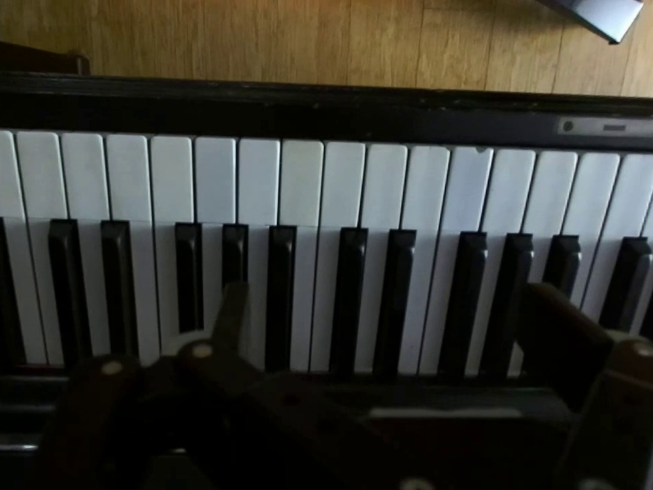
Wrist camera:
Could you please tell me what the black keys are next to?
The white keys

How far is the tiny metal plate seen at column 615, row 127 from me, looking through this camera? Roughly is fine. Answer in a sentence.
Measured from the camera, the tiny metal plate seen at column 615, row 127 is 302 mm away.

Which one is more in the foreground, point column 441, row 24 or point column 478, row 150? Answer in a sentence.
Looking at point column 441, row 24 and point column 478, row 150, what sits nearer the lens is point column 478, row 150.

From the camera's point of view, is point column 437, row 47 or the white keys seen at column 260, row 184 farther away? Answer in a sentence.
When the white keys seen at column 260, row 184 and point column 437, row 47 are compared by camera distance, the farther is point column 437, row 47.

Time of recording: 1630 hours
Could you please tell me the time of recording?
The time of recording is 1630 hours.

In this picture, how far from the camera is point column 373, row 192? Roughly is fine. Answer in a sentence.
In this image, the depth of point column 373, row 192 is roughly 279 mm.

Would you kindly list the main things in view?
Piano keyboard, wooden floor, dark gripper

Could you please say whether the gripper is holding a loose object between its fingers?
No, it isn't holding a loose object

